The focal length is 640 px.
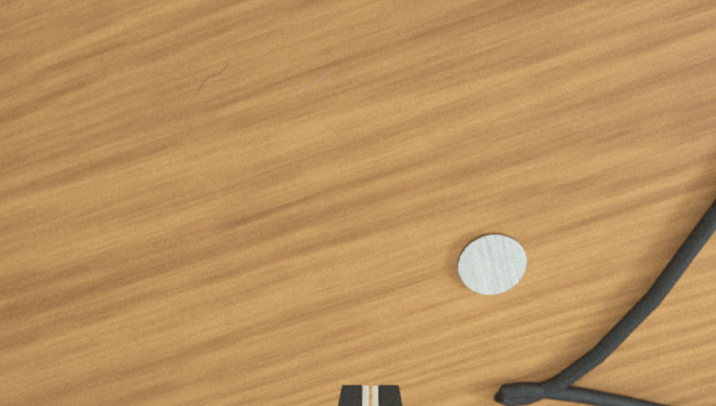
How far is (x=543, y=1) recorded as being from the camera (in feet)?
0.533

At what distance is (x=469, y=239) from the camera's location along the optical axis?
19.2 centimetres

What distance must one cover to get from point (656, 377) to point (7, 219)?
0.693ft

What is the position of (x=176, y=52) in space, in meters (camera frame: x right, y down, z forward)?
(-0.047, -0.039, 0.169)

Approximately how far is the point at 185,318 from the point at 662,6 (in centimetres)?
16.5

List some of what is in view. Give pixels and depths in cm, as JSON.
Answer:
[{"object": "coin", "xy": [491, 263], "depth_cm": 19.3}]

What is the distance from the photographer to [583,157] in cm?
18.1

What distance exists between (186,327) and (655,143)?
152 mm

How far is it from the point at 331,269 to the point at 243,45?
0.071 m

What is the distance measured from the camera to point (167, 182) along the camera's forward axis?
18.4 cm

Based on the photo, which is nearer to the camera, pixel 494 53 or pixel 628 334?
pixel 494 53

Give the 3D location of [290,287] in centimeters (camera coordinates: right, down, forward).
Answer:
(-2.1, 2.6, 19.9)

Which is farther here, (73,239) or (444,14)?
(73,239)

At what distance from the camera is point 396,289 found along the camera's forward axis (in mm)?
199

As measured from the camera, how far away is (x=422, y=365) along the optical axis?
21.2 centimetres

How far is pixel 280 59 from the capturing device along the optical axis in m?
0.169

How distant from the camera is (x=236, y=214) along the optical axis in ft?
0.618
